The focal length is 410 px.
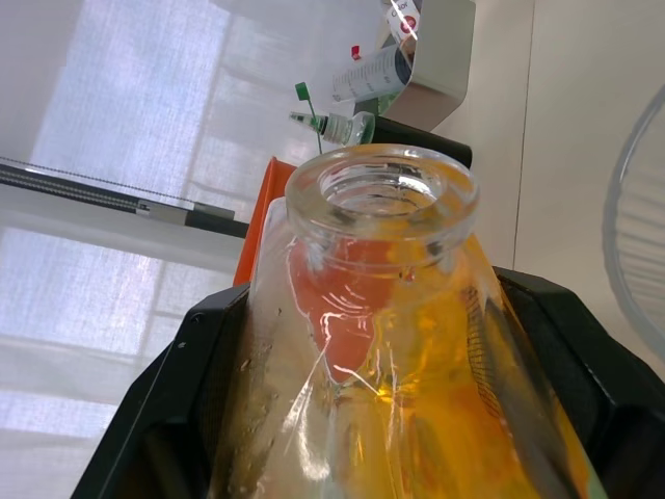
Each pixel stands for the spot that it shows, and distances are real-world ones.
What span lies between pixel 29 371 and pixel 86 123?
0.40 metres

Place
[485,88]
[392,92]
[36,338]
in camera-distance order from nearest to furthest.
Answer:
[485,88] → [392,92] → [36,338]

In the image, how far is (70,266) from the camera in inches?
25.41

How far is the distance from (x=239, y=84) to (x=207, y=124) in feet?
0.34

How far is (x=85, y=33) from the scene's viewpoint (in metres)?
0.69

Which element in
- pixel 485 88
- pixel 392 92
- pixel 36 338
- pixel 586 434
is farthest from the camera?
pixel 36 338

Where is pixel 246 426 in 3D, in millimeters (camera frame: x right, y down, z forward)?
(-14, 28, 64)

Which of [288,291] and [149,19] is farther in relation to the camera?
[149,19]

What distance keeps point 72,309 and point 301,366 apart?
70.5cm

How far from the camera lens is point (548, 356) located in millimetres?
68

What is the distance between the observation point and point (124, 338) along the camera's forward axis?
2.148ft

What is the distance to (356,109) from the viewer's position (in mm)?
512

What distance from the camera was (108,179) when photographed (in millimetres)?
677

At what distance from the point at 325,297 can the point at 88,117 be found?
76.0 centimetres

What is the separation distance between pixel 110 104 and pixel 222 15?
280 mm

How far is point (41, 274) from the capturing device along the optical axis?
633 millimetres

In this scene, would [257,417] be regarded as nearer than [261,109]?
Yes

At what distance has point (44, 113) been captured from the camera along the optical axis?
2.154ft

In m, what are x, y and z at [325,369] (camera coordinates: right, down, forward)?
(-0.001, 0.020, 0.068)

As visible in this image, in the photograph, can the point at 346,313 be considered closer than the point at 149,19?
Yes

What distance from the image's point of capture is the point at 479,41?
367 millimetres

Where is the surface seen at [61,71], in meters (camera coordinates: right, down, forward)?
(-0.451, -0.294, 0.673)

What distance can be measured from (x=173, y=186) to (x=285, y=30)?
39.0 cm
